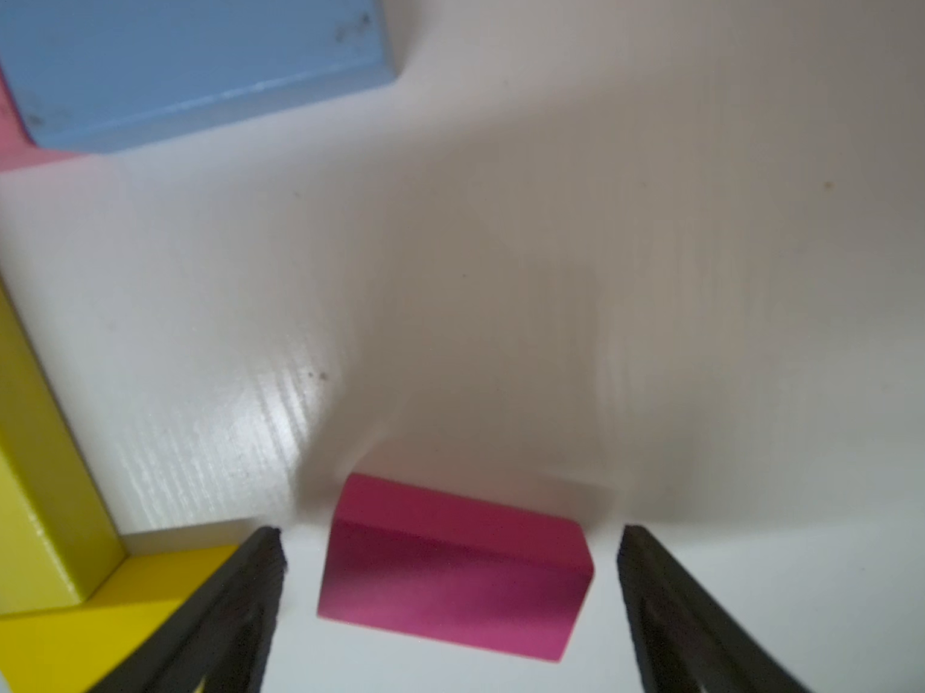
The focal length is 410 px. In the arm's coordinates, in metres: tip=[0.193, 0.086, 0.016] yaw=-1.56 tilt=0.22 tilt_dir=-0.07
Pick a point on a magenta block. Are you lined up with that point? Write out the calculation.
Magenta block: at (455, 572)
Going straight down, the gripper lands at: (447, 558)
Gap right in the image: about 0.002 m
Gap up in the image: about 0.000 m
Image right, in the arm's axes = (cos(yaw), sin(yaw)) = (cos(-1.56), sin(-1.56)) = (0.011, -1.000)
Image up, in the arm's axes = (-sin(yaw), cos(yaw)) = (1.000, 0.011)
Move = gap right * image right + gap up * image up = 0.002 * (0.011, -1.000) + 0.000 * (1.000, 0.011) = (0.000, -0.002) m
Target = tip + move = (0.193, 0.086) + (0.000, -0.002) = (0.193, 0.084) m
Length of the move = sqrt(0.000^2 + (-0.002)^2) = 0.002 m
Lined up (within 0.02 m)? 0.002 < 0.02, so yes
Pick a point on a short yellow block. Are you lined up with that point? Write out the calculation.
Short yellow block: at (81, 633)
Going straight down, the gripper lands at: (447, 558)
Gap right in the image: about -0.087 m
Gap up in the image: about -0.019 m
Image right, in the arm's axes = (cos(yaw), sin(yaw)) = (cos(-1.56), sin(-1.56)) = (0.011, -1.000)
Image up, in the arm's axes = (-sin(yaw), cos(yaw)) = (1.000, 0.011)
Move = gap right * image right + gap up * image up = -0.087 * (0.011, -1.000) + (-0.019) * (1.000, 0.011) = (-0.020, 0.087) m
Target = tip + move = (0.193, 0.086) + (-0.020, 0.087) = (0.173, 0.173) m
Length of the move = sqrt((-0.020)^2 + 0.087^2) = 0.089 m
Lined up (within 0.02 m)? 0.089 >= 0.02, so no
